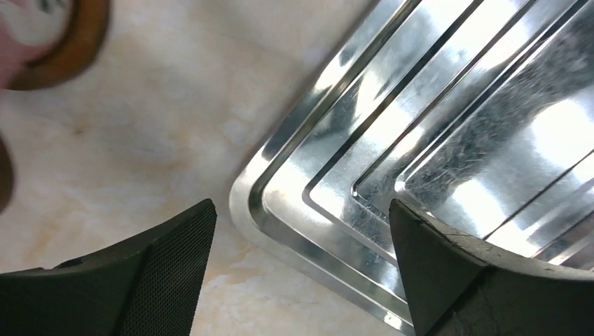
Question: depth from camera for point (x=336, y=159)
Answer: 19.6cm or so.

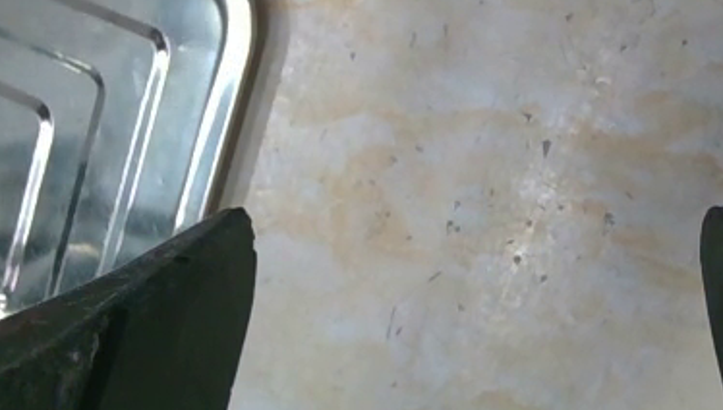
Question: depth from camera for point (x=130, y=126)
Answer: 33.0cm or so.

